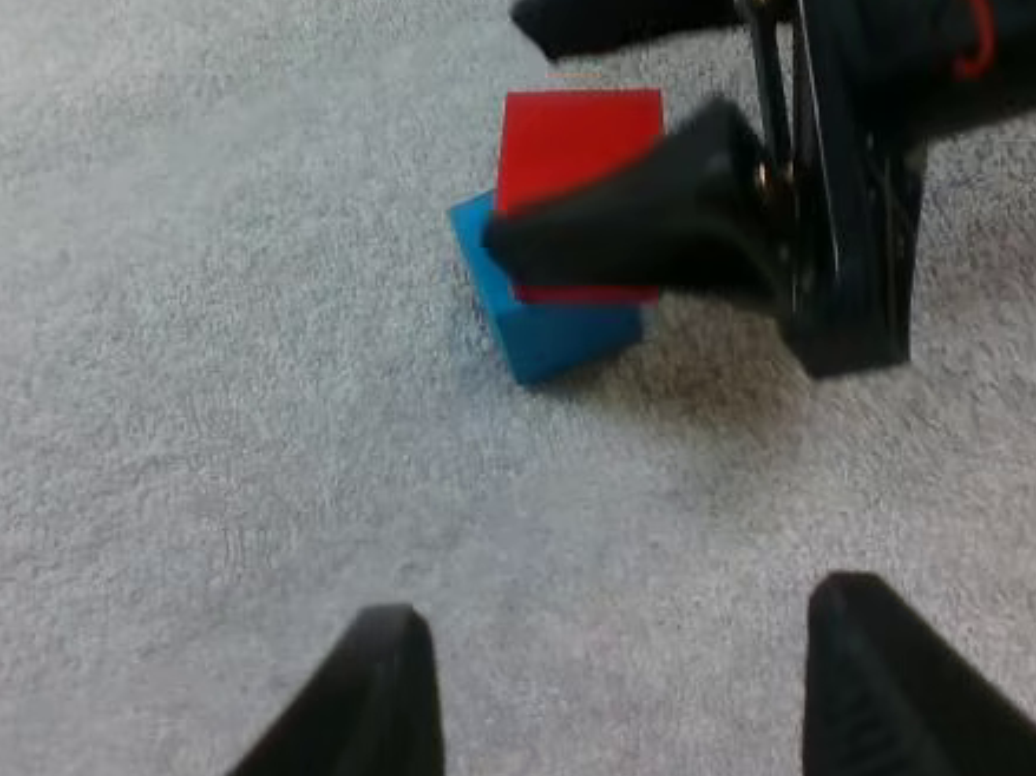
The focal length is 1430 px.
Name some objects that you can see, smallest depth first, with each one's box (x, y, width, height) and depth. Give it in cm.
- red cube: [496, 90, 167, 214]; 33.8 cm
- blue cube: [448, 191, 194, 193]; 37.2 cm

